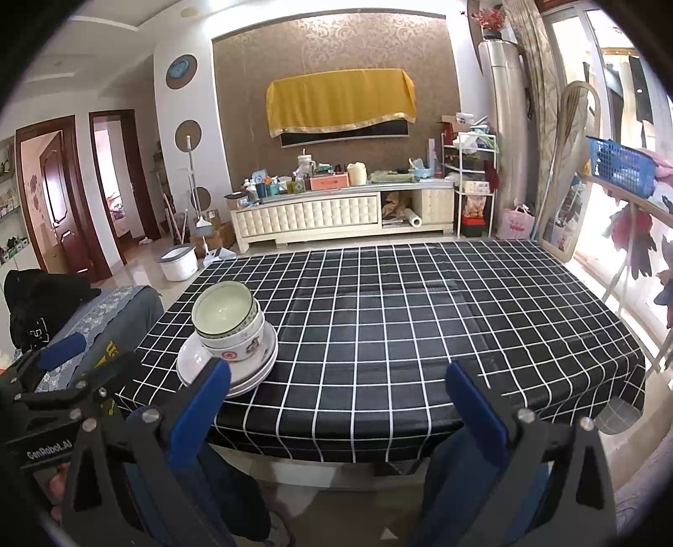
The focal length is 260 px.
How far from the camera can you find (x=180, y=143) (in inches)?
71.24

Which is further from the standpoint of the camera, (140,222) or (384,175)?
(140,222)

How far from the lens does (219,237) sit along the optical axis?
195.1cm

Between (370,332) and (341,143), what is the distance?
188.0cm

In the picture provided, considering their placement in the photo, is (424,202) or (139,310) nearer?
(139,310)

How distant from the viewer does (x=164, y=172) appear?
8.817 ft

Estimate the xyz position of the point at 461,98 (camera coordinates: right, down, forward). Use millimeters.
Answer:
(1071, -1614, 1580)

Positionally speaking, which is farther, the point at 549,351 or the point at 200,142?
the point at 200,142

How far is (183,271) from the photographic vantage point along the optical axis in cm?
167.2

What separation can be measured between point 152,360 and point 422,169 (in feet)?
6.83

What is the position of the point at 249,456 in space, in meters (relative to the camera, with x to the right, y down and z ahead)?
(-0.237, 0.463, 0.556)

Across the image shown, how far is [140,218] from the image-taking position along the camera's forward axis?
290.2 cm

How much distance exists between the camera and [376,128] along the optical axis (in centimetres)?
175.2

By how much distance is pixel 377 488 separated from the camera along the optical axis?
1.539ft

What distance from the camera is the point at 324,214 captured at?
1.85 meters

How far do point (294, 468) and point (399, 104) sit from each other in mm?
2270

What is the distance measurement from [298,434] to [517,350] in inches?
14.79

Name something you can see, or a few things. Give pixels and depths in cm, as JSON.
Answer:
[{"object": "bowls", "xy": [229, 322], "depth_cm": 33.6}]
